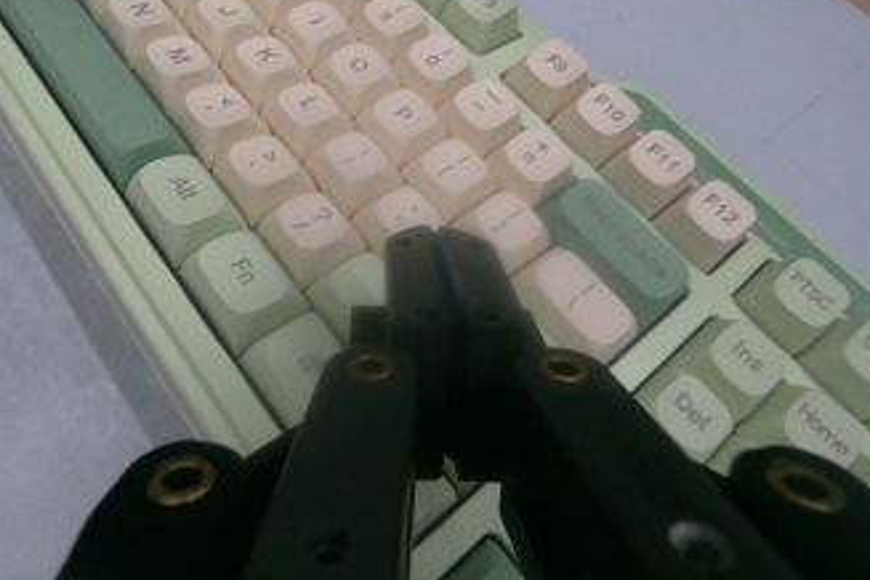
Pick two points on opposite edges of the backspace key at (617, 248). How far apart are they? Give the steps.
Actual span ≈ 3.6 cm
Edges: (563, 192), (673, 308)
Span in pixels = √((673 − 563)² + (308 − 192)²) = 160 px
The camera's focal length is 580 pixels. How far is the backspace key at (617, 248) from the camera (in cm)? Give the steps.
Distance from the camera = focal length × actual span ÷ span in pixels = 580 × 3.6 ÷ 160 = 13.1 cm
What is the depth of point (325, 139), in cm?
13.8
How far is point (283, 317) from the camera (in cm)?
11.4
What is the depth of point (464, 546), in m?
0.10
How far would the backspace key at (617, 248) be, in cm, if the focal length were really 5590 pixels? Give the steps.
Distance from the camera = focal length × actual span ÷ span in pixels = 5590 × 3.6 ÷ 160 = 125.8 cm
